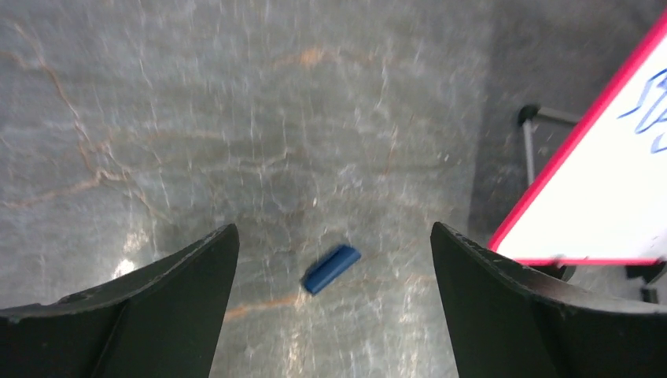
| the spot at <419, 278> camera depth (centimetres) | 26 |
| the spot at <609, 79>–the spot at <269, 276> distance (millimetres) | 443 |
